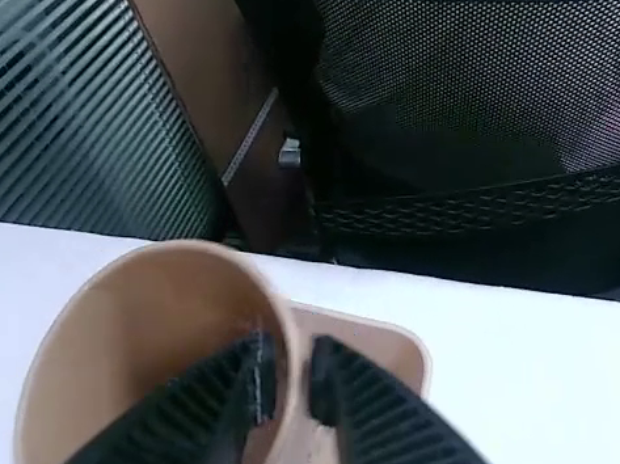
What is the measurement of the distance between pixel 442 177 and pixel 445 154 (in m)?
0.031

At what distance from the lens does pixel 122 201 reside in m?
1.052

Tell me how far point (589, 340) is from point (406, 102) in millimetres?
282

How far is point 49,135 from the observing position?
89.7 centimetres

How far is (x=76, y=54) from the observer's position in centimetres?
92.0

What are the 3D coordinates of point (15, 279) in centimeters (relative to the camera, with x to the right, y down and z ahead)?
(-24.3, 4.0, 48.6)

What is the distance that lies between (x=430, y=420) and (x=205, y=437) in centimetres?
3.9

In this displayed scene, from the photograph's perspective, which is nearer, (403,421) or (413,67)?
(403,421)

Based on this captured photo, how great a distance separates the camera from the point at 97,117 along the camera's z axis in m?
0.973

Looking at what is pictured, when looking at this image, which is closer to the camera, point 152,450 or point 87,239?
point 152,450

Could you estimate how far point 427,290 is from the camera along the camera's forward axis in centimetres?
41.4

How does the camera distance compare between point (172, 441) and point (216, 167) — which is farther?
point (216, 167)

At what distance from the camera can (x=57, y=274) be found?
482mm

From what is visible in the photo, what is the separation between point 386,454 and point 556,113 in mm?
510

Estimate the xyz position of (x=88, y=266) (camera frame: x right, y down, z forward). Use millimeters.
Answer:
(-181, 29, 482)

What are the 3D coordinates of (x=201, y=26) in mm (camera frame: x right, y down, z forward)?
(-200, -377, 1103)

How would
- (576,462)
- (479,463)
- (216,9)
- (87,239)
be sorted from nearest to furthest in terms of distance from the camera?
(479,463) → (576,462) → (87,239) → (216,9)

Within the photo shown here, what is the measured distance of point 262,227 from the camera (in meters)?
1.332

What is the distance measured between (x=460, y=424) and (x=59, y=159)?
2.562ft

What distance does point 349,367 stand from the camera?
123 millimetres

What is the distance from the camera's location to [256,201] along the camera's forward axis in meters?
1.293

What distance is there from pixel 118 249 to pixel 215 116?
0.738 metres

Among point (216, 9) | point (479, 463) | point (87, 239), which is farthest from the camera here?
point (216, 9)
